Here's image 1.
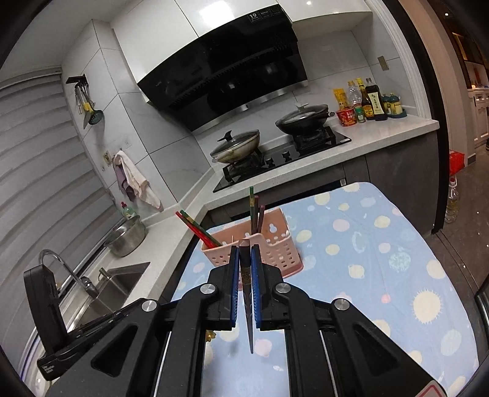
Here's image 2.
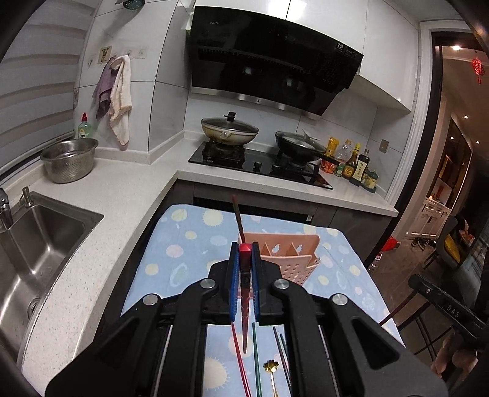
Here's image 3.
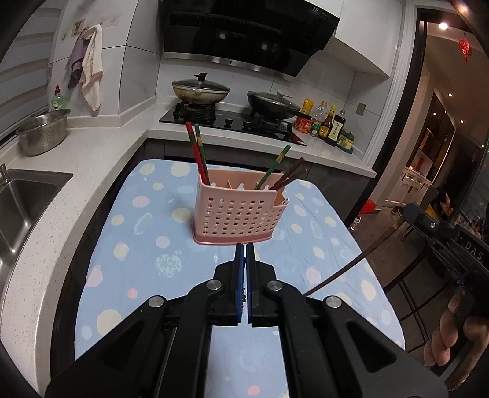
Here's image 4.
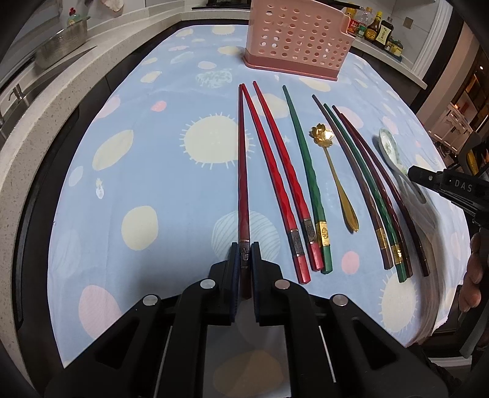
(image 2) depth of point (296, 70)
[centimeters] Point (296, 70) sits about 82.1 centimetres away.
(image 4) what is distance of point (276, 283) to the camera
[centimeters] It's about 7.5 centimetres away.
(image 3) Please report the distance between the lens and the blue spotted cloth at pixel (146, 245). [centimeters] The depth is 32.8 centimetres.
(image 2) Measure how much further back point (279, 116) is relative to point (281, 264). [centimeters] About 87.9 centimetres further away.
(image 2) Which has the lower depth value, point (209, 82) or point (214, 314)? I'd say point (214, 314).
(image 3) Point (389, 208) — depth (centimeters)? It's roughly 266.4 centimetres from the lens.
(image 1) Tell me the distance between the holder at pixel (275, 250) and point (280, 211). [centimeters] 8.3 centimetres
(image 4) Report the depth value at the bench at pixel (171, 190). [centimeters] It's roughly 13.9 centimetres from the lens.
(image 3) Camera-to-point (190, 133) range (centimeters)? It's roughly 28.4 centimetres from the lens.
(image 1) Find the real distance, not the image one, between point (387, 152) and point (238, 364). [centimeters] About 93.7 centimetres.
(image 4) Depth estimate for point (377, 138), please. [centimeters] It's roughly 21.0 centimetres from the lens.
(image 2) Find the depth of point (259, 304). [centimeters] About 6.7 centimetres.
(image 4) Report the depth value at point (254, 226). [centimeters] Depth: 13.4 centimetres.
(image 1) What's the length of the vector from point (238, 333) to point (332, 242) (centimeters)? That's roughly 30.0 centimetres.
